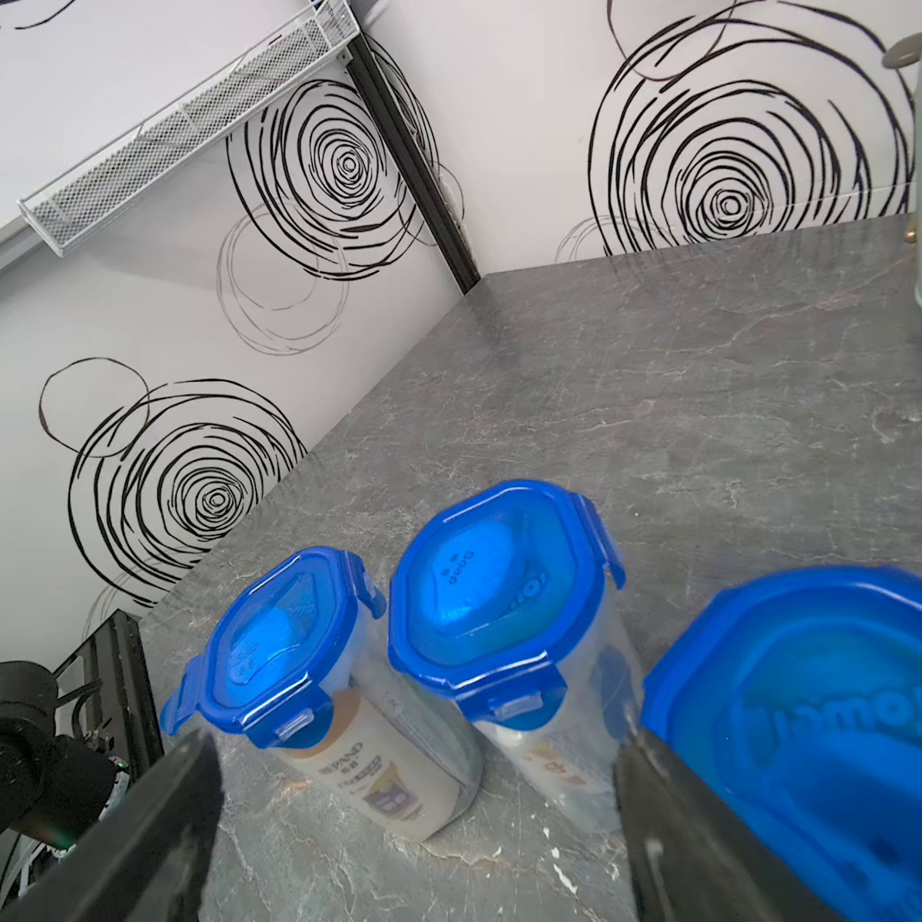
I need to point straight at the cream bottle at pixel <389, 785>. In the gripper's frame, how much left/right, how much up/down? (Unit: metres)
Left: 0.018 metres and down: 0.162 metres
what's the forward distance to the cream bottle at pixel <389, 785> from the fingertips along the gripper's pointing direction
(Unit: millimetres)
99 millimetres
